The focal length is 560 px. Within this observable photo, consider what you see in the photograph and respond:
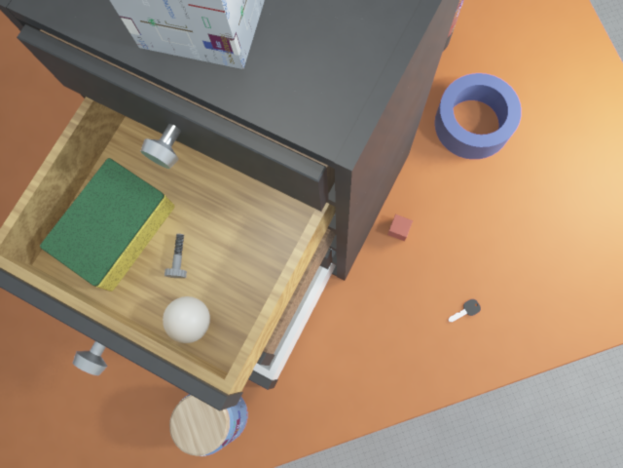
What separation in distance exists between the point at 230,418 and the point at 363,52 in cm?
45.0

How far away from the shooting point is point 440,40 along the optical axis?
48.4 cm

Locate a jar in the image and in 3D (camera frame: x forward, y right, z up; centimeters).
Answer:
[205,426], at (62.8, -11.8, -21.5)

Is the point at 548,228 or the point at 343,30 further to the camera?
the point at 548,228

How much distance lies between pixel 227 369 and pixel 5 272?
19.7 cm

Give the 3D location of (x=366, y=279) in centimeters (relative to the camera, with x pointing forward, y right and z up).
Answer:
(78.8, 7.7, -6.3)

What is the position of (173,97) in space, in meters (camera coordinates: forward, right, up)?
(0.381, -0.093, 0.092)

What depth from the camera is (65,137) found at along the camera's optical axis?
48.9 cm

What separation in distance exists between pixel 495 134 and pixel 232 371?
0.526 metres

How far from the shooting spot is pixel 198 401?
63.5 cm

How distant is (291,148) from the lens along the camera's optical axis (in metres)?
0.383

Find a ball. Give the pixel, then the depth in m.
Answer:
(186,320), 0.466 m

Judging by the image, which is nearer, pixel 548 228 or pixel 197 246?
pixel 197 246

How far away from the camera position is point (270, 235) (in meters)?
0.520

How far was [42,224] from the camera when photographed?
510mm

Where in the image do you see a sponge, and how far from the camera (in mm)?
(108, 225), 488 mm

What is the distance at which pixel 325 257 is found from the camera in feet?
2.035

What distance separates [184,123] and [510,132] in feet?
1.753

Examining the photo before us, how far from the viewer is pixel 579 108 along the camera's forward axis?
2.728ft

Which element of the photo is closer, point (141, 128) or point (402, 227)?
point (141, 128)
